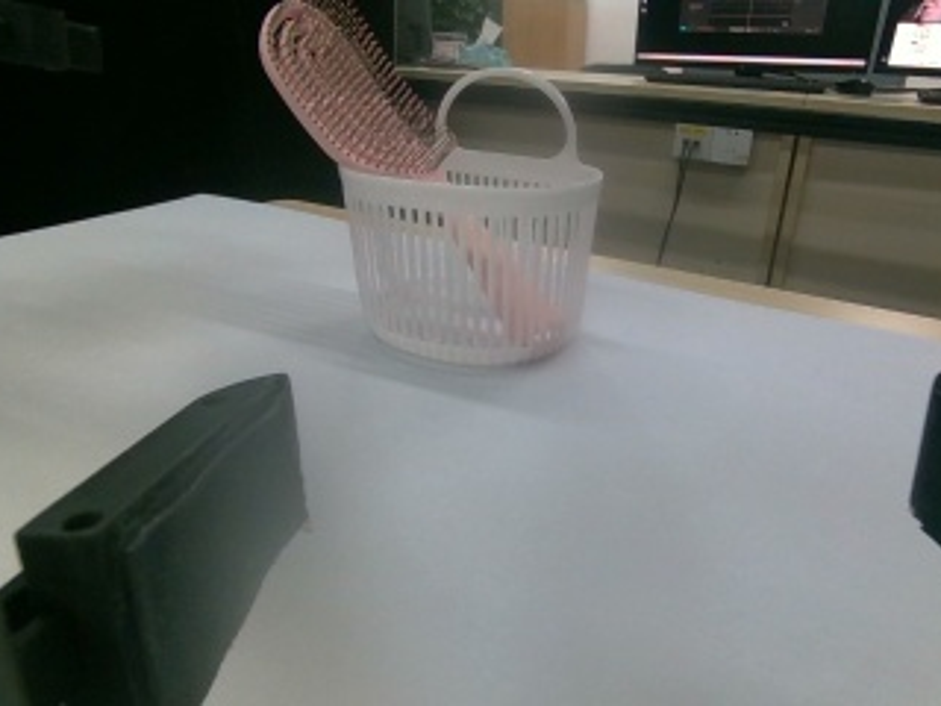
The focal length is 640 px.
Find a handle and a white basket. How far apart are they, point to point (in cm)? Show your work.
Handle: at (521, 75), depth ~ 34.5 cm
White basket: at (469, 239), depth ~ 29.6 cm
Gap in the image plane ~ 10.1 cm
Depth gap = 34.5 - 29.6 = 4.9 cm
Straight-line distance = sqrt(gap in the image plane**2 + depth gap**2) = sqrt(10.1**2 + 4.9**2) = 11.2 cm
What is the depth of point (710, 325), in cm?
39.3
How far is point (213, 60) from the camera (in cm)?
101.7
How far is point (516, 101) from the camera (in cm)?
159.3
